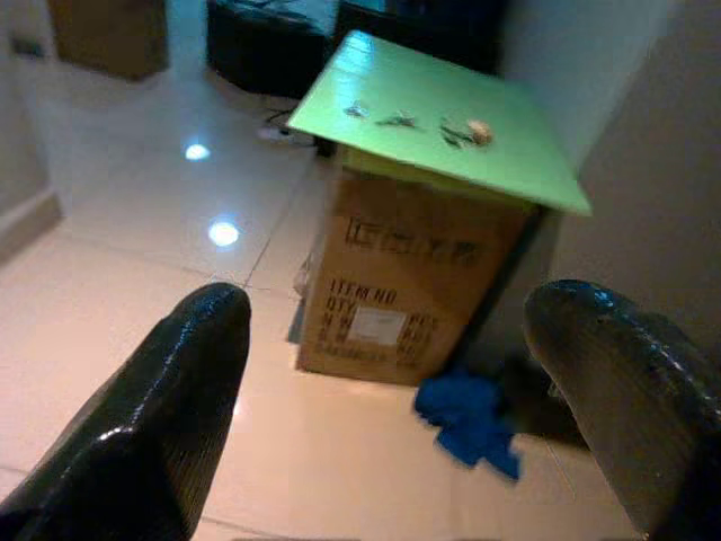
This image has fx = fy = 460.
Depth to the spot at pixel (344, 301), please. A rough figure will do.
34 inches

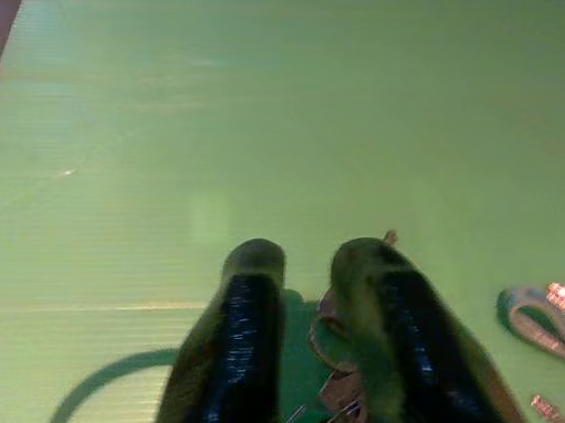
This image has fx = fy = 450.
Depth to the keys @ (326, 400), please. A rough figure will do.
5 inches

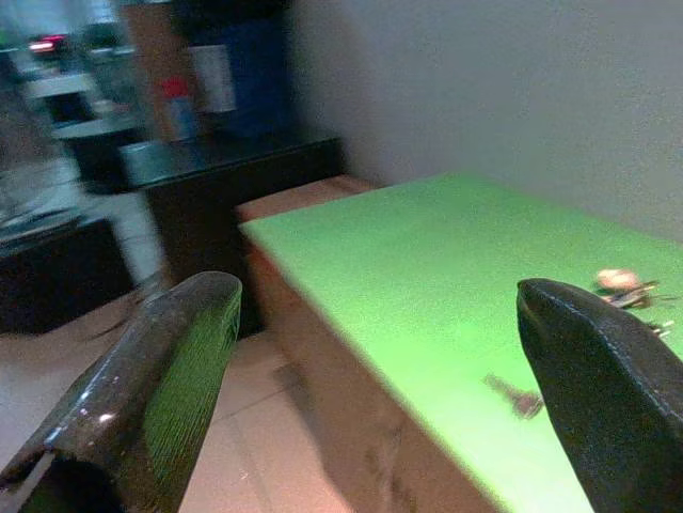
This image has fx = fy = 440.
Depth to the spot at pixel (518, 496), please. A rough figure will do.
12 inches

